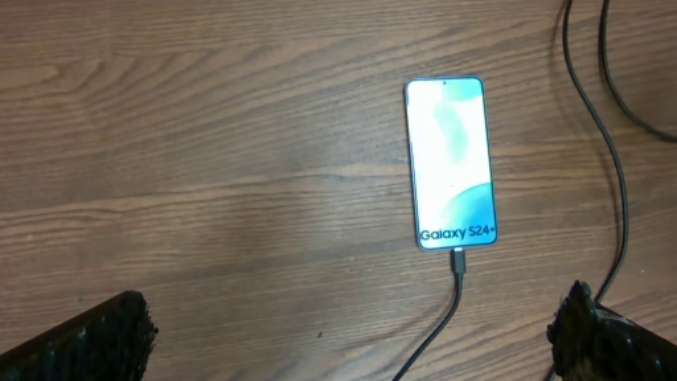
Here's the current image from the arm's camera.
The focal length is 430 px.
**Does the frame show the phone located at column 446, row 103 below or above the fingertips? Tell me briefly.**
In the frame, the phone located at column 446, row 103 is above the fingertips.

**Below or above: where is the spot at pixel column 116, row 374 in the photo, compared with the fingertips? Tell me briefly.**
In the photo, the spot at pixel column 116, row 374 is below the fingertips.

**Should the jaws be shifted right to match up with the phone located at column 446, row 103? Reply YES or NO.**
YES

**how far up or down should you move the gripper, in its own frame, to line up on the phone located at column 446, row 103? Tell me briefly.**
You'd move 5.4cm down.

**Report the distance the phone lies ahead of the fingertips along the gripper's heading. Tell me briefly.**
Estimated 31.6cm.

